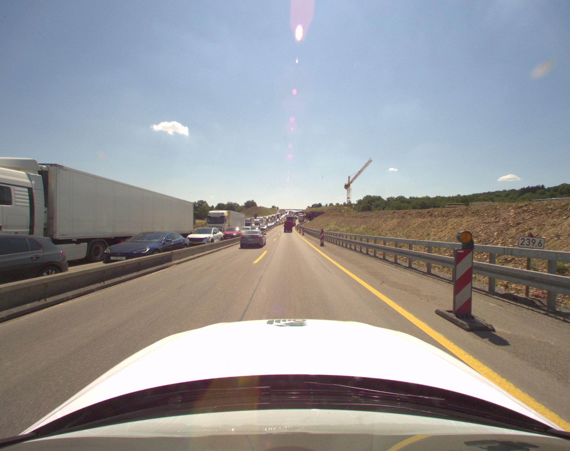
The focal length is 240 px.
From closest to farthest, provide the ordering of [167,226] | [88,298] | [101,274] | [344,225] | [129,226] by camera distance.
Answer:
[88,298] < [101,274] < [129,226] < [167,226] < [344,225]

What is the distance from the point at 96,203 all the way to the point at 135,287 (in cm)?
711

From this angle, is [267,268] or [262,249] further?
[262,249]

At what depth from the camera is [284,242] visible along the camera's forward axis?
25499 millimetres

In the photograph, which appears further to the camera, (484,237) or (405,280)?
(484,237)

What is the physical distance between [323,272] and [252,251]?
8.37m

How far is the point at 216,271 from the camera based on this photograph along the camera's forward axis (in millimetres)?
8856

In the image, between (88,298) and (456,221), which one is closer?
(88,298)

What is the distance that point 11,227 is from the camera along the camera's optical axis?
763 centimetres

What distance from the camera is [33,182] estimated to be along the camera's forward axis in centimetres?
840

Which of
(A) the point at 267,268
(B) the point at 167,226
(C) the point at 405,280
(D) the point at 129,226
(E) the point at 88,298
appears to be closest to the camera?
(E) the point at 88,298

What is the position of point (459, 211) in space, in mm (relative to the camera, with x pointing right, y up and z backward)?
(14198, 1120, -19792)

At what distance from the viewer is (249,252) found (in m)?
15.3

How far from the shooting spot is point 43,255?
5832mm

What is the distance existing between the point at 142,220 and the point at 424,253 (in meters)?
18.7

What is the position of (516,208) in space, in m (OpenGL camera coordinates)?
(13.99, 0.97, -14.76)

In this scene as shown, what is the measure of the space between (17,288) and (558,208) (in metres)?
20.3

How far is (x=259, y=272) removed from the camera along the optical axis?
8.39 metres

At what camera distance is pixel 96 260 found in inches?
438

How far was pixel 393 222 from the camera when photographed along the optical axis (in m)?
29.4

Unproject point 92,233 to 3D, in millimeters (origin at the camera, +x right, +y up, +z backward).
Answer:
(-8603, -372, -10767)

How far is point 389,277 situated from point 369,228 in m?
27.8

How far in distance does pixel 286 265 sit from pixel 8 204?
9.45 m
